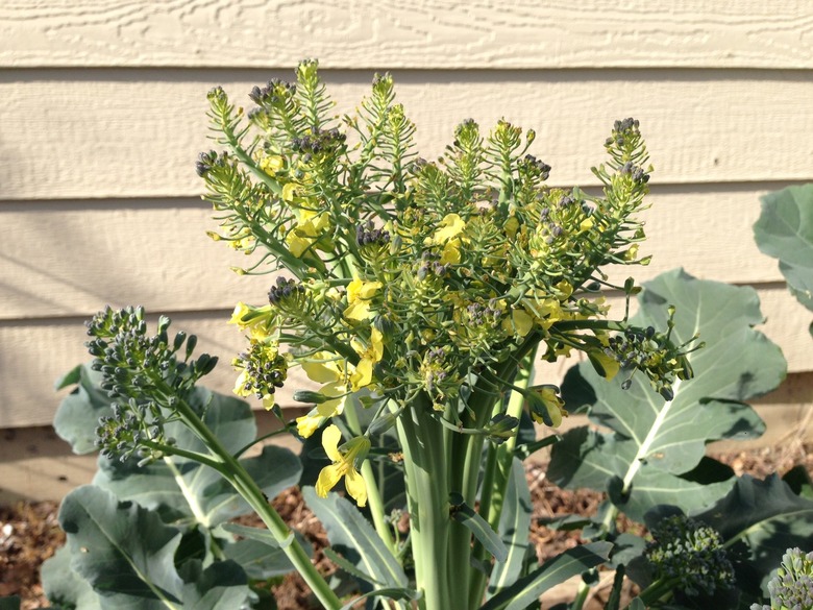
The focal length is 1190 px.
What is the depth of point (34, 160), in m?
0.749
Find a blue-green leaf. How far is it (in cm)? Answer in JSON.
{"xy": [683, 418], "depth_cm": 61.8}
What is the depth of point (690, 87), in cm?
80.3
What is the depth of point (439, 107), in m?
0.773
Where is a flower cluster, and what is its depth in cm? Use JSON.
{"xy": [419, 257], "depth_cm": 40.5}
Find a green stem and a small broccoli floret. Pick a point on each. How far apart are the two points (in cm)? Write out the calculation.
Green stem: at (500, 472), depth ~ 53.4 cm
Small broccoli floret: at (689, 556), depth ~ 53.6 cm
Offset across the image ~ 9.3 cm
Depth offset = 53.6 - 53.4 = 0.2 cm
Distance = sqrt(offset across the image**2 + depth offset**2) = sqrt(9.3**2 + 0.2**2) = 9.3 cm
